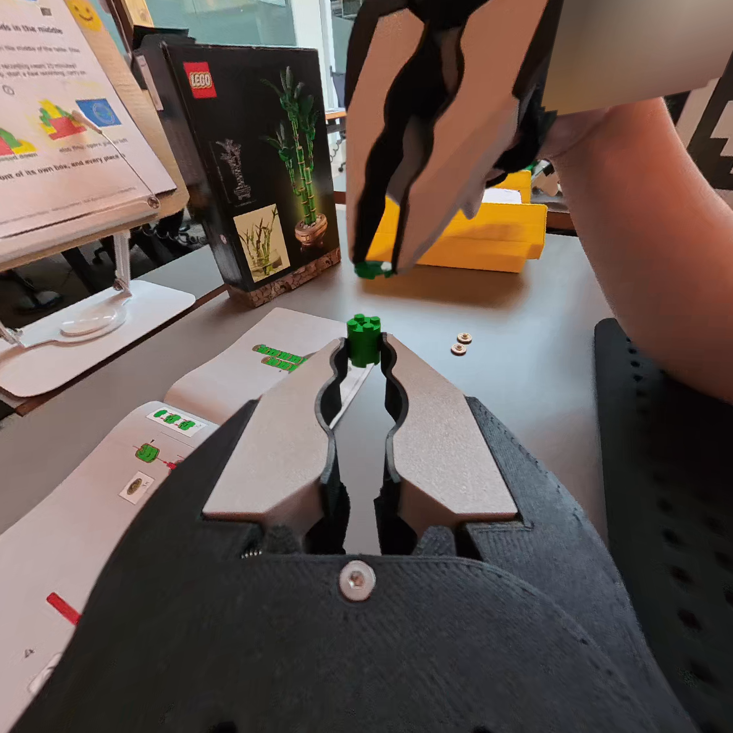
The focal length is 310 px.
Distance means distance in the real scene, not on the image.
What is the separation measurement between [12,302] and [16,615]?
8.636 feet

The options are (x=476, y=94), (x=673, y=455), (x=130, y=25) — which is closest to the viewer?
(x=476, y=94)

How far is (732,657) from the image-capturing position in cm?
14.8

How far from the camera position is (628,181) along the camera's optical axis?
0.20m

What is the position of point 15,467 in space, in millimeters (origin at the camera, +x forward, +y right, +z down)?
(262, -299, 86)

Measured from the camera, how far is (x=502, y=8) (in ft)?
0.34

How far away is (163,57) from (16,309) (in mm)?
2442

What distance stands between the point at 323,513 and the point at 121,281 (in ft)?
1.74

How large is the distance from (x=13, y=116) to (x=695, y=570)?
2.006 ft

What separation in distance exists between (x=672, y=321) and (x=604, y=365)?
0.297 feet

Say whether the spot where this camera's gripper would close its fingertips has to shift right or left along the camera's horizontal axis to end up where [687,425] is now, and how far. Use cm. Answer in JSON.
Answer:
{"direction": "right", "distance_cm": 25.7}

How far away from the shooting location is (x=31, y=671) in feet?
0.55

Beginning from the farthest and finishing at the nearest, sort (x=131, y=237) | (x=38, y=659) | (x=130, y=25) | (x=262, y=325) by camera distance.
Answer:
1. (x=130, y=25)
2. (x=131, y=237)
3. (x=262, y=325)
4. (x=38, y=659)

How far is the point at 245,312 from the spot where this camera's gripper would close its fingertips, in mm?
329

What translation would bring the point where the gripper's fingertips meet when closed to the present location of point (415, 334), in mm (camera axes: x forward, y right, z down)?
(228, 61, -26)

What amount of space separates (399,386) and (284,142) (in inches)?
16.21

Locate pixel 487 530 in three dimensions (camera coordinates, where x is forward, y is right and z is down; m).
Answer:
(0.061, 0.024, 0.032)

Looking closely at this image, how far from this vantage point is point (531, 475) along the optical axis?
2.81 inches

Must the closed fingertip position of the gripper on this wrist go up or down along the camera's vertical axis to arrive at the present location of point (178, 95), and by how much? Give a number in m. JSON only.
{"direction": "up", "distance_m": 0.236}

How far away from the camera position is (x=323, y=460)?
0.07m

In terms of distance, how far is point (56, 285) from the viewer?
200.8 centimetres

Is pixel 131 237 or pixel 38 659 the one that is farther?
pixel 131 237

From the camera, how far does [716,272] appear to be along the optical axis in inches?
7.93

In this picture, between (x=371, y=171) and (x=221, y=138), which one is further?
(x=221, y=138)

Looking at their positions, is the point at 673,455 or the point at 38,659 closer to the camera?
the point at 38,659

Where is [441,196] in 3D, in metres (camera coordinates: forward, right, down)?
(0.108, 0.026, -0.060)

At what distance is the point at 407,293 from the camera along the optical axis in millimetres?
457
